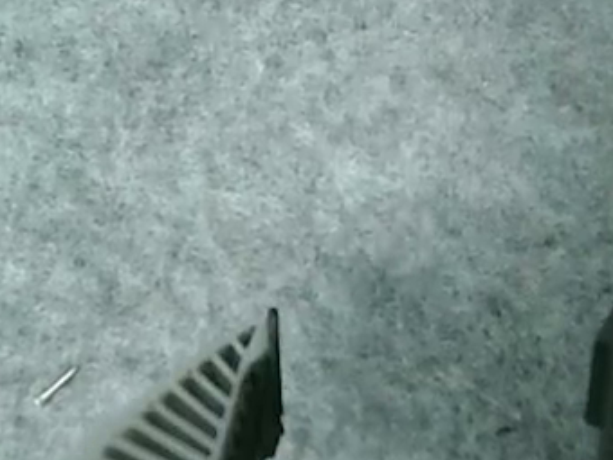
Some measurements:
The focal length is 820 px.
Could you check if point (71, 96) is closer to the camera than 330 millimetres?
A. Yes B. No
A. Yes

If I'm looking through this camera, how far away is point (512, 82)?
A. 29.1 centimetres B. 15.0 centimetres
B. 15.0 centimetres

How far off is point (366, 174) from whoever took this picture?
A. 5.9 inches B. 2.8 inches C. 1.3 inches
A. 5.9 inches

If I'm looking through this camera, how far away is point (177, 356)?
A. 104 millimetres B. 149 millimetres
B. 149 millimetres

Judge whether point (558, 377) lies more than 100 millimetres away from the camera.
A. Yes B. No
A. Yes

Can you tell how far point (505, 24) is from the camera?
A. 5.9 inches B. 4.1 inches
A. 5.9 inches

